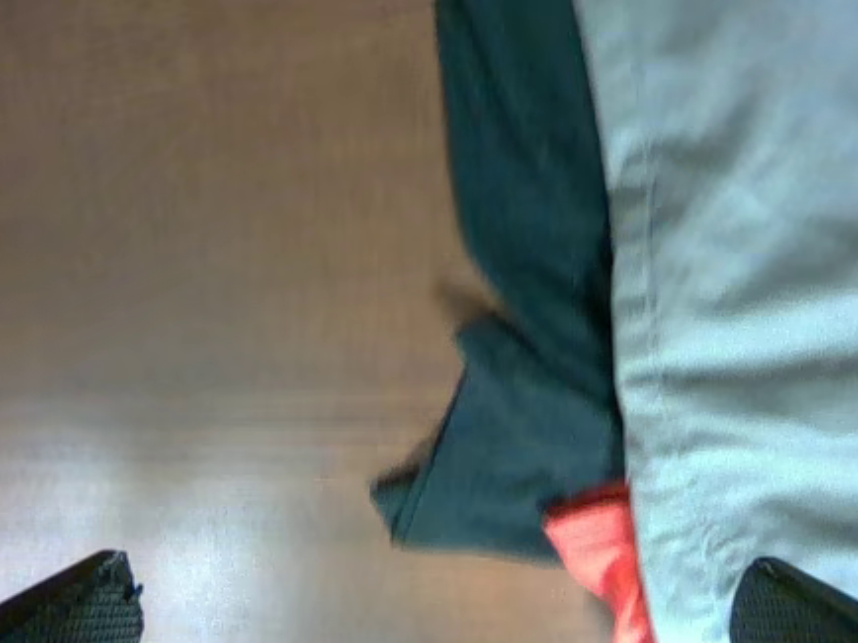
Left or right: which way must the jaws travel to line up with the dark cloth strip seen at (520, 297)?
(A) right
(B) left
A
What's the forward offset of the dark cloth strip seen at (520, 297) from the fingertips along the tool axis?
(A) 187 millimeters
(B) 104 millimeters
A
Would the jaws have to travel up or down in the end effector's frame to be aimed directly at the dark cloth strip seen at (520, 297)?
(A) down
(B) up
A
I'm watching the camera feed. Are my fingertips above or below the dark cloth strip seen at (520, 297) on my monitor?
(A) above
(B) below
B
